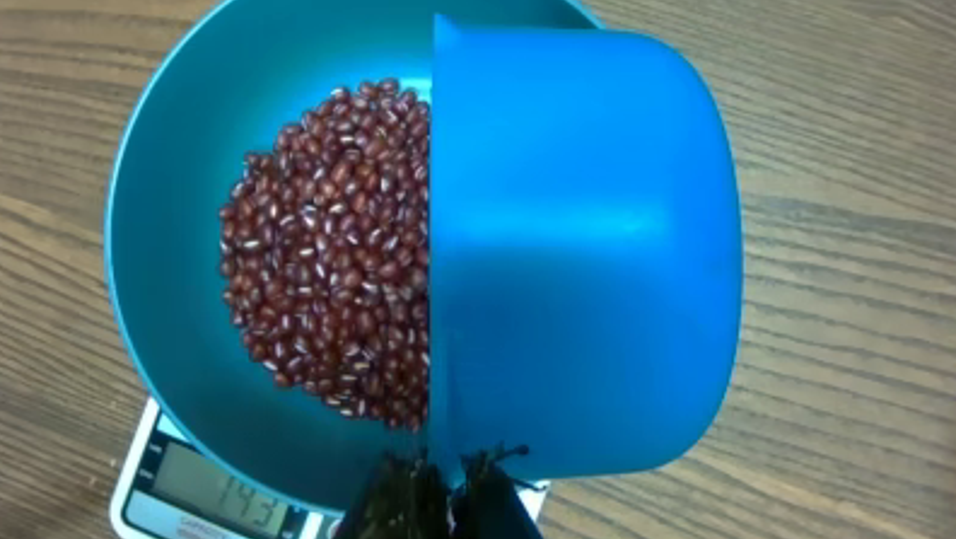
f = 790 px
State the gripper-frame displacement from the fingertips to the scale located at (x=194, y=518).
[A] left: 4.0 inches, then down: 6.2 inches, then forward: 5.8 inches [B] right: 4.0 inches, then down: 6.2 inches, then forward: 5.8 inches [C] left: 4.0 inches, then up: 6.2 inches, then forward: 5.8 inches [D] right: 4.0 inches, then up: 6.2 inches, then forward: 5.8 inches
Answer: [A]
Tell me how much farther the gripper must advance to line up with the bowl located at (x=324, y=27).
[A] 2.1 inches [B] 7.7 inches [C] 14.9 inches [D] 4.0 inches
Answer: [B]
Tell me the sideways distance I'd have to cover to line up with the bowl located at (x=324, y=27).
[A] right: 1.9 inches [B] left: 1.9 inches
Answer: [B]
